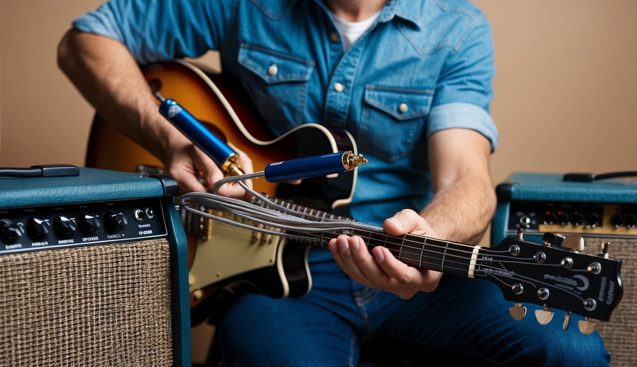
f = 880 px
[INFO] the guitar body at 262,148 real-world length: 0.5 m
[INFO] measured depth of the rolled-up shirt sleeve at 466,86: 1.6 m
